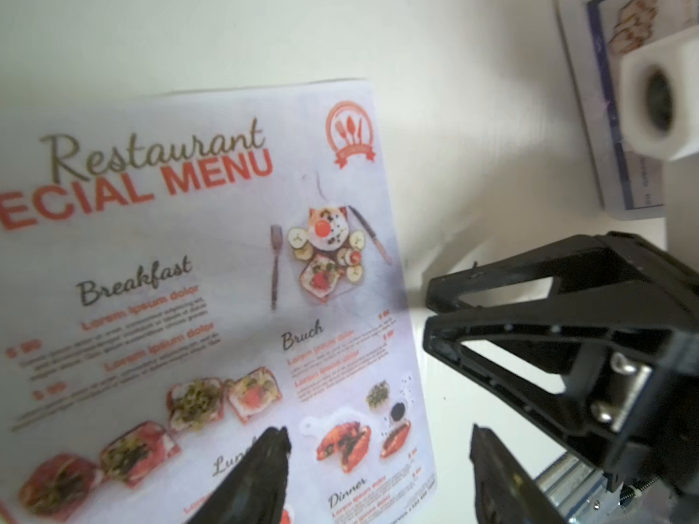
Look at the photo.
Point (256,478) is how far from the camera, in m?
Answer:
0.074 meters
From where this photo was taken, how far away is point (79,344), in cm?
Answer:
9.7 centimeters
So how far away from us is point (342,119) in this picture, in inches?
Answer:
4.8 inches
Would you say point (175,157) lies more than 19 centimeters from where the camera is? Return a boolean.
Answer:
false
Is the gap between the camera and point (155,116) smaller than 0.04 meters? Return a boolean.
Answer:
false
